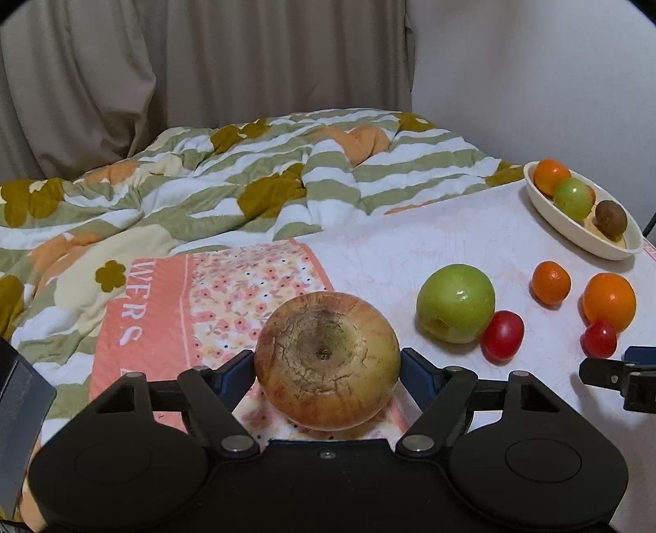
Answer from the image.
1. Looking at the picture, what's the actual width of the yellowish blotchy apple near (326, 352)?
approximately 6.6 cm
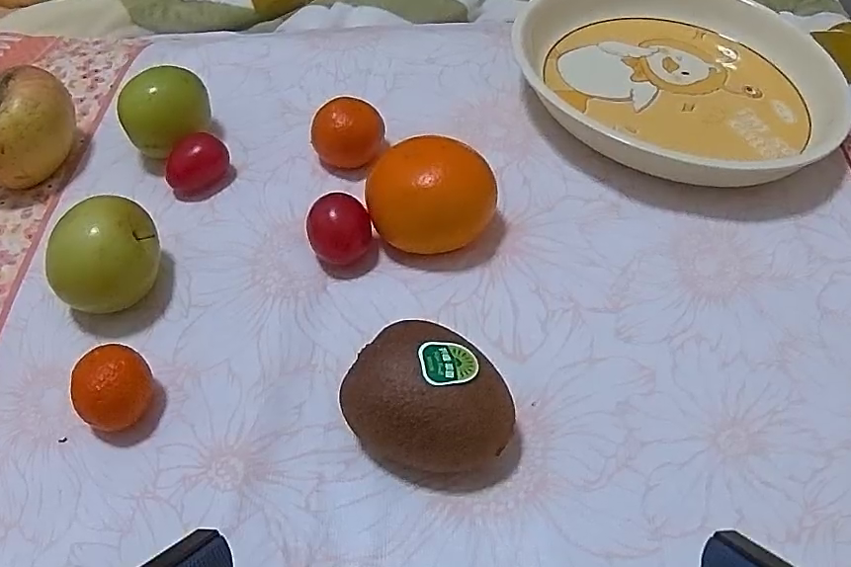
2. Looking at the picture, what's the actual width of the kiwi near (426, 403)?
approximately 6.1 cm
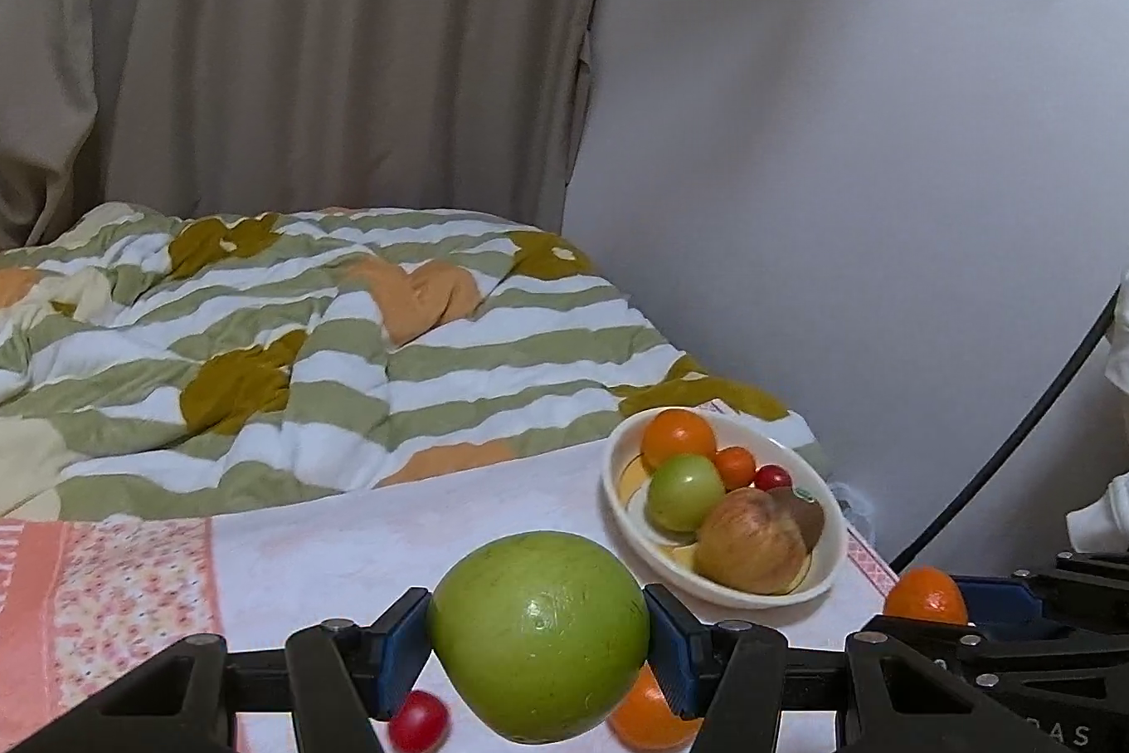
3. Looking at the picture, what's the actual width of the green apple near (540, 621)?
approximately 4.6 cm
